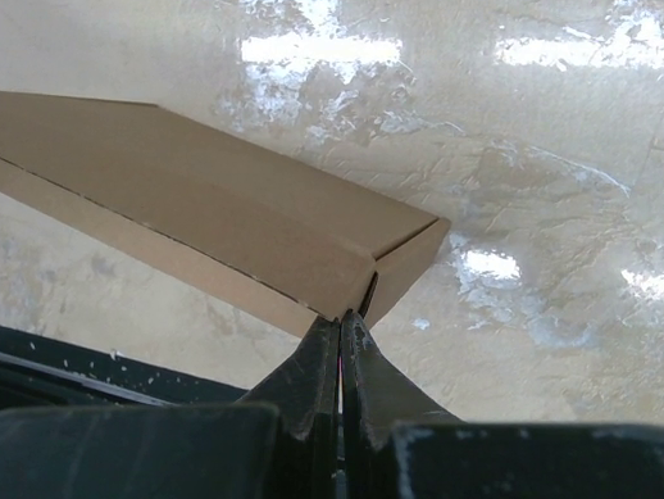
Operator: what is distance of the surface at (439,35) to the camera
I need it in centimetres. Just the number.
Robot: 25.2
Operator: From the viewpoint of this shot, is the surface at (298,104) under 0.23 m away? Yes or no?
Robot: No.
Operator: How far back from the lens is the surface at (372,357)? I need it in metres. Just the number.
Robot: 0.105
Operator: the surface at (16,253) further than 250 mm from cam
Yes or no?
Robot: Yes.
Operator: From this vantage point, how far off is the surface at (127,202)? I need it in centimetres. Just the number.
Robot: 17.7
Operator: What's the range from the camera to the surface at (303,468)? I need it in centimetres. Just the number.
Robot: 4.7
